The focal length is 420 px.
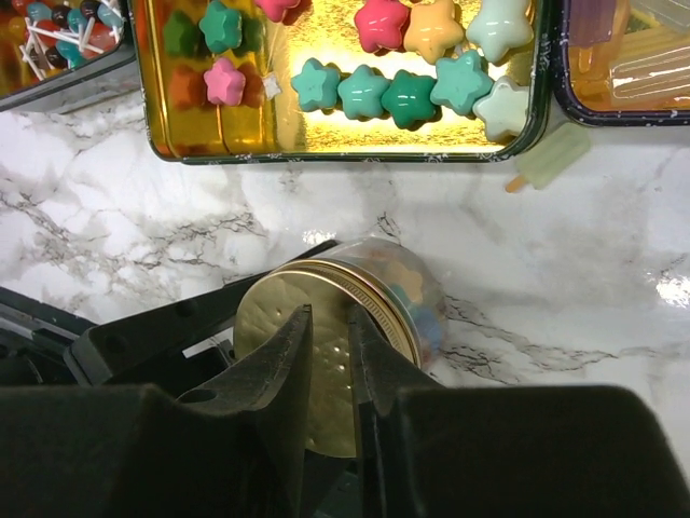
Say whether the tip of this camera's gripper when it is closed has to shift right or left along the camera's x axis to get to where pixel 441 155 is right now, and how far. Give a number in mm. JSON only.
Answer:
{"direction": "right", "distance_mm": 36}

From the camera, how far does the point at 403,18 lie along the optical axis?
0.173 metres

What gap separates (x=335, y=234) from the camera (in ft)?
0.746

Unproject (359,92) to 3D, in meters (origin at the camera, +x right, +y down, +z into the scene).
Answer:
(0.005, -0.074, 0.184)

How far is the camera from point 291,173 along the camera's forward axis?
0.759ft

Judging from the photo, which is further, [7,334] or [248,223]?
[7,334]

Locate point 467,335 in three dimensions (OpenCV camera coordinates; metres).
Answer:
(0.058, 0.036, 0.206)

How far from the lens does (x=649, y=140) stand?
15.5cm

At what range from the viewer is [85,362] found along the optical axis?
163 millimetres

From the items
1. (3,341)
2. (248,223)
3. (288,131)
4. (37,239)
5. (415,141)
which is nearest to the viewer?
(415,141)

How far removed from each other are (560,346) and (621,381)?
0.089ft

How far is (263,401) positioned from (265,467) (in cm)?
1.4

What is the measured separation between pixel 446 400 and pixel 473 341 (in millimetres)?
182

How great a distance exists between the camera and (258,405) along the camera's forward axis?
68mm

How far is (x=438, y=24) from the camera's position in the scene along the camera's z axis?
16.2cm

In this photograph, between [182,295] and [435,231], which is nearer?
[435,231]

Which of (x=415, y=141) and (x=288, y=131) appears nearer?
(x=415, y=141)

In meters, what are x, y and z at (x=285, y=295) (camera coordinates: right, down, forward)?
(-0.025, 0.013, 0.167)

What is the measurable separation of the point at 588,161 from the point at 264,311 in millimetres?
142

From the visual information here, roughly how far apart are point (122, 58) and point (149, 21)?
0.079ft

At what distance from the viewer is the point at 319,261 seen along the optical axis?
16.3 centimetres

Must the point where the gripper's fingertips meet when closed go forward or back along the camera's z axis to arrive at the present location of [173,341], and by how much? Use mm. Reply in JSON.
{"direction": "forward", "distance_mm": 32}

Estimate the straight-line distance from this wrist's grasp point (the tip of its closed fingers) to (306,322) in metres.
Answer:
0.023

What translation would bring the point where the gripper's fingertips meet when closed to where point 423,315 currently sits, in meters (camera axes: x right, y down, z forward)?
(0.036, 0.002, 0.019)

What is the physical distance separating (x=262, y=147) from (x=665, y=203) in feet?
0.613

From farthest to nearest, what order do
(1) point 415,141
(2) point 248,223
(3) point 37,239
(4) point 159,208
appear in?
(3) point 37,239
(4) point 159,208
(2) point 248,223
(1) point 415,141

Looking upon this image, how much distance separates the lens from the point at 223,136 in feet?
0.786
